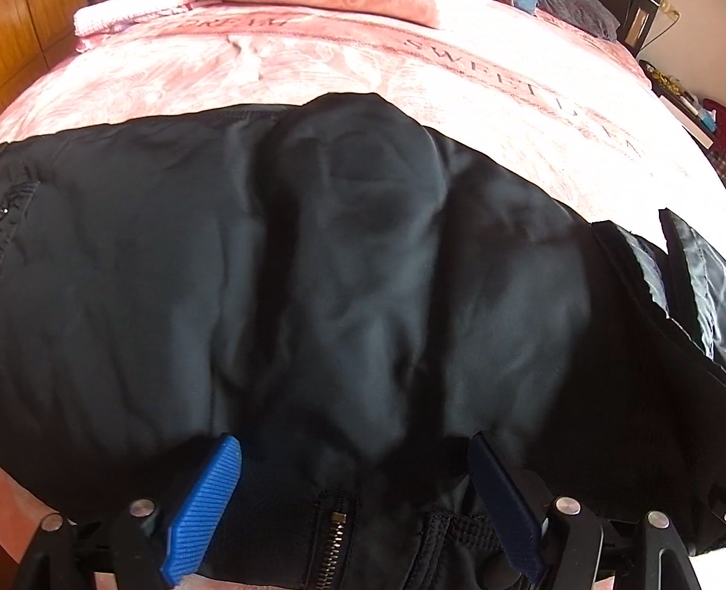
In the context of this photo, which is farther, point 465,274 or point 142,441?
point 465,274

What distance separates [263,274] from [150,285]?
48 mm

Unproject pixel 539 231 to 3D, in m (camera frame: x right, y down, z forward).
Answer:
(0.093, -0.036, 0.167)

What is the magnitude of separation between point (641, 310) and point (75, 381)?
255 mm

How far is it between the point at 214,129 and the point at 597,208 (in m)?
0.292

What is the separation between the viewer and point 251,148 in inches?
6.38

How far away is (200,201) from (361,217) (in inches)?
2.87

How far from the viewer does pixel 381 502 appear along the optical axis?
0.102 m

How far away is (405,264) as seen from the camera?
145mm

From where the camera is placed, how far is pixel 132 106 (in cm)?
25.5

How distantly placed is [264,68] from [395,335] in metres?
0.326

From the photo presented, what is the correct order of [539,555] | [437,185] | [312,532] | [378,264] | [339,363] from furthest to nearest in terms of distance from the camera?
1. [437,185]
2. [378,264]
3. [339,363]
4. [312,532]
5. [539,555]

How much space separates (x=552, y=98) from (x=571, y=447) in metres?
0.447

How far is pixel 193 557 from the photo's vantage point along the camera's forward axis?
0.189ft

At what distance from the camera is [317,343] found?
4.78 inches

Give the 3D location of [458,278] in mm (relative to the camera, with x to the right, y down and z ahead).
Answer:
(41, -7, 145)

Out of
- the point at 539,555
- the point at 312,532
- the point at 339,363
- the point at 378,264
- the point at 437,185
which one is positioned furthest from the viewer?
the point at 437,185

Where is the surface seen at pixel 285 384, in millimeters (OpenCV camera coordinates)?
(-27, 30, 115)

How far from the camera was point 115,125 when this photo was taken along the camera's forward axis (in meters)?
0.158

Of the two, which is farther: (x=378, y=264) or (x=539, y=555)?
(x=378, y=264)

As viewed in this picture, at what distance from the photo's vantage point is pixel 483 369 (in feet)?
0.416

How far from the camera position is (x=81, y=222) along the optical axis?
4.95 inches
